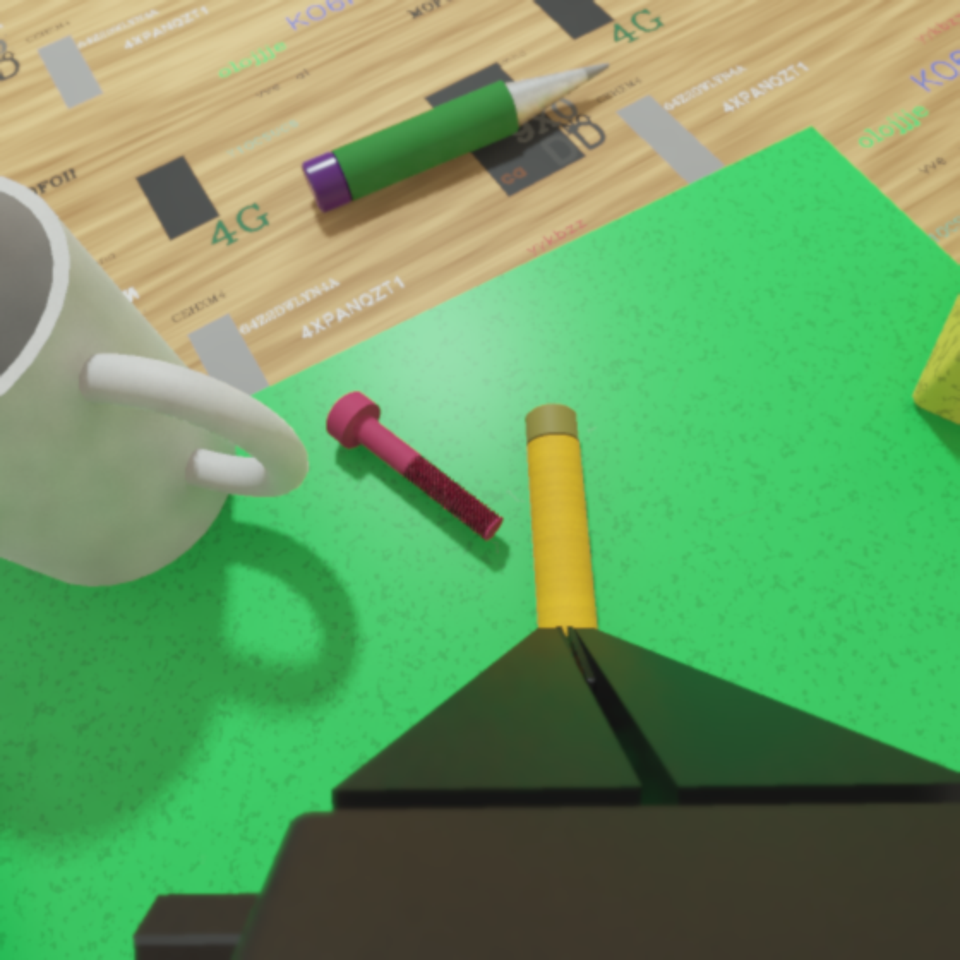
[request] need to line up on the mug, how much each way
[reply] 0.096 metres to the left / 0.039 metres up
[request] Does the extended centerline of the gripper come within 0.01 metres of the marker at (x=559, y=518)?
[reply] no
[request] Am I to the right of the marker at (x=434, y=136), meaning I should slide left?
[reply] yes
